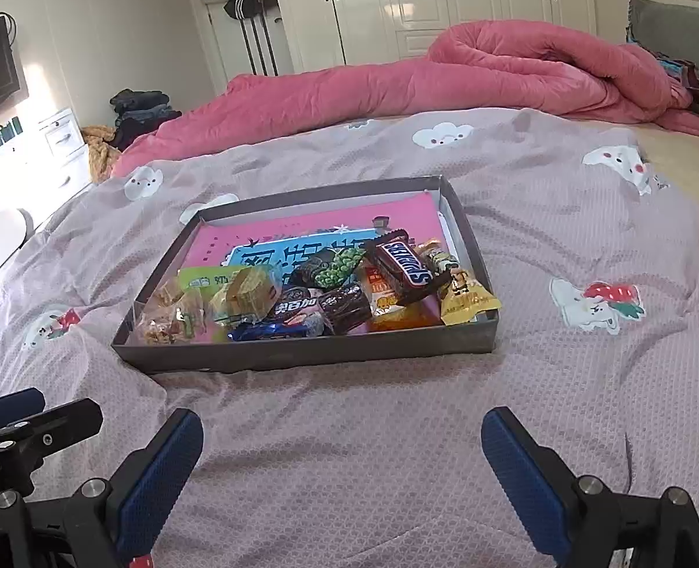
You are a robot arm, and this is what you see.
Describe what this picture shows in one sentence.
A shallow grey box of assorted wrapped snacks, including a Snickers, sits on a bed with a rumpled pink quilt behind it, with black and blue gripper fingers in the foreground.
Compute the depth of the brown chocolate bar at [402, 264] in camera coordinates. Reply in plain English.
It's 0.242 metres away.
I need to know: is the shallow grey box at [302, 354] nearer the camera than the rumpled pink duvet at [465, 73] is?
Yes.
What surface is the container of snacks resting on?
A bed with a patterned cover
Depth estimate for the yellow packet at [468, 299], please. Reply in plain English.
Roughly 0.220 metres from the viewpoint.
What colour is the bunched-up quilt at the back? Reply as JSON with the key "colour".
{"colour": "pink"}
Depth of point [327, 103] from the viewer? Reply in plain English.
The depth is 0.731 metres.
